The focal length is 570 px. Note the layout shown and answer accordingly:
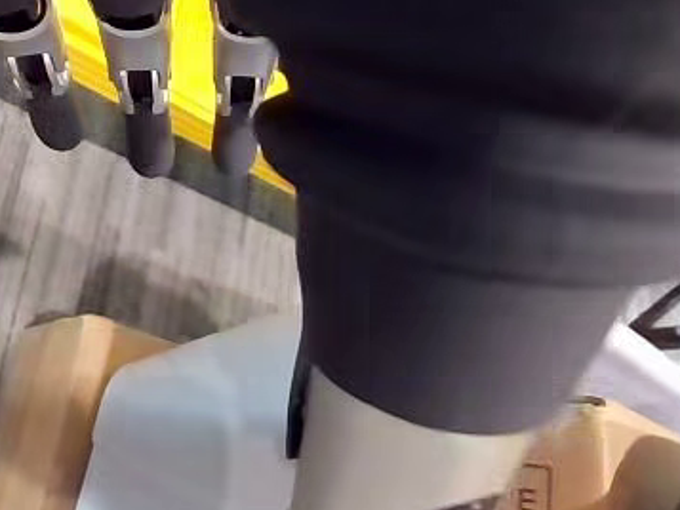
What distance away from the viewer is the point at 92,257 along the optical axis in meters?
0.597

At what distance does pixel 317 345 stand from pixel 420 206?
0.026 meters

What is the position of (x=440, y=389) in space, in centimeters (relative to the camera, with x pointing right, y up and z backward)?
(1.1, -1.6, -6.9)

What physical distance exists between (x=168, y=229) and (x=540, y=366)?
64.6 centimetres

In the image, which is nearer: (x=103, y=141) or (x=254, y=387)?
(x=254, y=387)

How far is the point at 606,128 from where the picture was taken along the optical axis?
0.174 feet

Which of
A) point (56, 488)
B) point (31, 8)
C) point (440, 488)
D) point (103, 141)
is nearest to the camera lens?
point (440, 488)

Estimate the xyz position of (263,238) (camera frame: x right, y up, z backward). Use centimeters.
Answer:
(-10.7, 2.1, -77.1)

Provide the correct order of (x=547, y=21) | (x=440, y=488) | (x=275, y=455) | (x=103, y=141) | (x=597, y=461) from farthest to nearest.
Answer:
1. (x=103, y=141)
2. (x=275, y=455)
3. (x=597, y=461)
4. (x=440, y=488)
5. (x=547, y=21)

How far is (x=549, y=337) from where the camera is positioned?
65 millimetres

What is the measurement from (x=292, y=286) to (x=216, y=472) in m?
0.493

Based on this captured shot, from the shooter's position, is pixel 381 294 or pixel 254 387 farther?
pixel 254 387

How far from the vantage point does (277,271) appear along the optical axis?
30.60 inches

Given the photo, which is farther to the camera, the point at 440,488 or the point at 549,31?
the point at 440,488

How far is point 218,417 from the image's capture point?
32.0cm

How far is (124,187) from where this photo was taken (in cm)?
63.9

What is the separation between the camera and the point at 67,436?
0.451 m

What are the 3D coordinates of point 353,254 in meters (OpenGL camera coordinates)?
(0.001, 0.000, -0.064)

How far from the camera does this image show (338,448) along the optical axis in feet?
0.264

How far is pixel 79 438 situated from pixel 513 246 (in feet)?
1.565

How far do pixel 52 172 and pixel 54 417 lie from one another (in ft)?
0.870

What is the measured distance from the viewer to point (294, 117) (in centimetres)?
6.4
